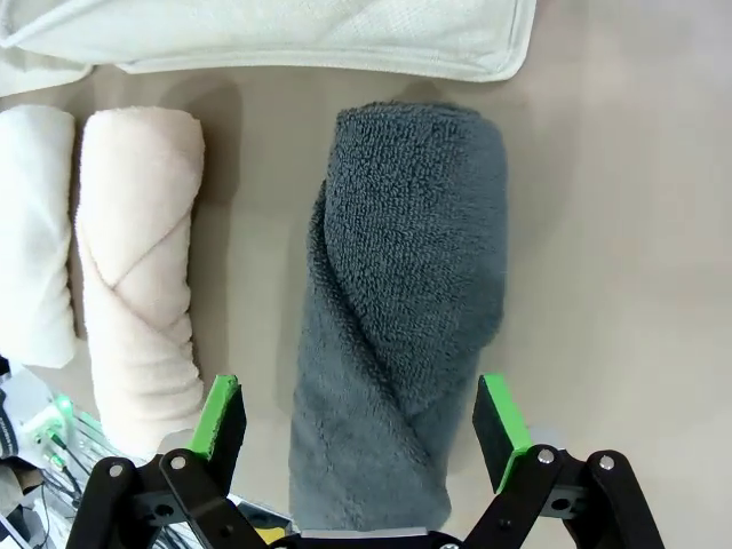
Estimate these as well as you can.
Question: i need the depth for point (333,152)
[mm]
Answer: 154mm

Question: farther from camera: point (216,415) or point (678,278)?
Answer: point (678,278)

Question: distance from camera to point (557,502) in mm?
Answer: 93mm

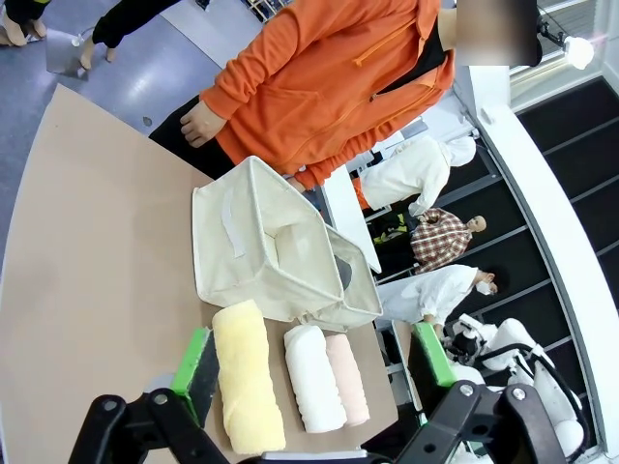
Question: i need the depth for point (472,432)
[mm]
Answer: 94mm

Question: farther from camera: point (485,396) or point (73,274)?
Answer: point (73,274)

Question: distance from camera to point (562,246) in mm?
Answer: 3306mm

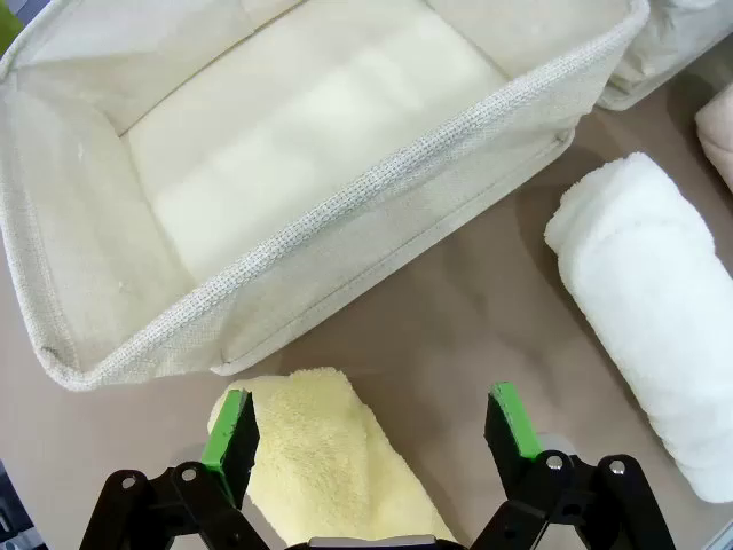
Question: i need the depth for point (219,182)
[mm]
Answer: 262mm

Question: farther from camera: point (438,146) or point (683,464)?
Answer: point (683,464)

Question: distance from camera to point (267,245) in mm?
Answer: 114mm

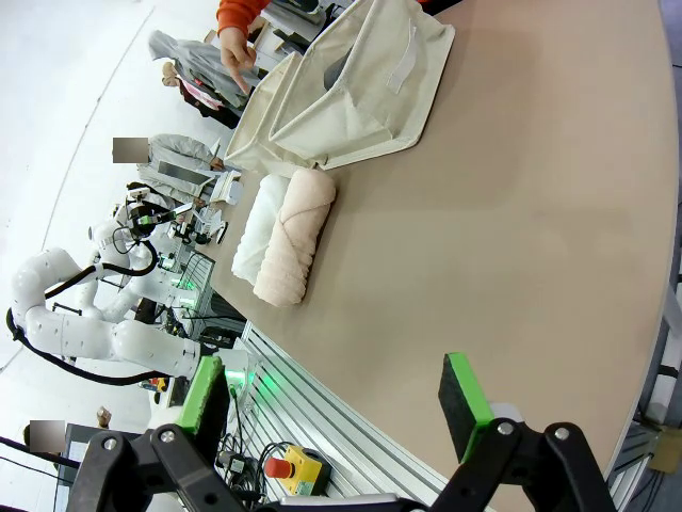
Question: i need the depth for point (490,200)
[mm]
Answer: 341mm

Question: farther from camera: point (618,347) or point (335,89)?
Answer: point (335,89)

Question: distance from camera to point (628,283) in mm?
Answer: 209mm

